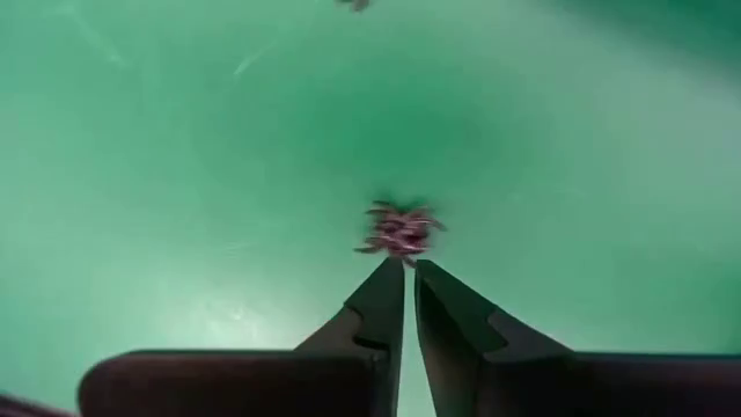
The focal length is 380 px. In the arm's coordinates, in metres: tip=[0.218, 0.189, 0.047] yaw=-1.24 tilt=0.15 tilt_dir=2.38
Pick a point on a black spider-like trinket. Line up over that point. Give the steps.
Black spider-like trinket: pixel (400, 229)
Spot straight below the gripper: (416, 214)
Gap right in the image ~ -0.006 m
Gap up in the image ~ -0.006 m
Image right, in the arm's axes = (cos(yaw), sin(yaw)) = (cos(-1.24), sin(-1.24)) = (0.325, -0.946)
Image up, in the arm's axes = (-sin(yaw), cos(yaw)) = (0.946, 0.325)
Move = gap right * image right + gap up * image up = -0.006 * (0.325, -0.946) + (-0.006) * (0.946, 0.325) = (-0.008, 0.004) m
Goal = tip + move = (0.218, 0.189) + (-0.008, 0.004) = (0.210, 0.193) m
Length of the move = sqrt((-0.008)**2 + 0.004**2) = 0.009 m
Lined up to begin with (within 0.02 m)? 0.009 < 0.02, so yes
